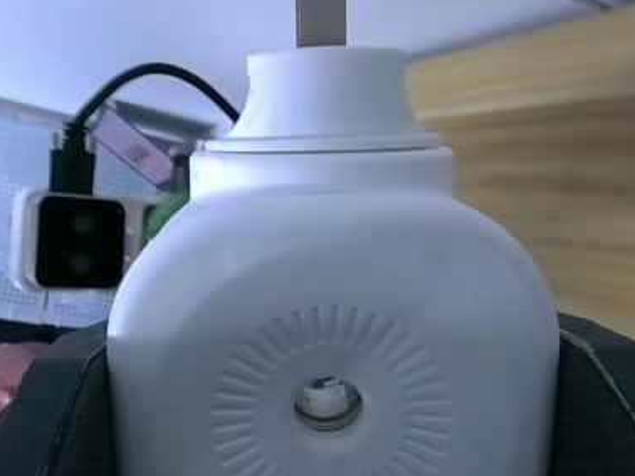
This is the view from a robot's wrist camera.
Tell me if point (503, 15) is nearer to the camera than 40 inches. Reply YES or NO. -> YES
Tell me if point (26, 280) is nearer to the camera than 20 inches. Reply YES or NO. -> YES
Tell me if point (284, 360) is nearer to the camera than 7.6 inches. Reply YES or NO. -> YES
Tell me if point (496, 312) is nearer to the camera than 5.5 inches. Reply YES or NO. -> YES
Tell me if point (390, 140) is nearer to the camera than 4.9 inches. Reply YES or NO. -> YES
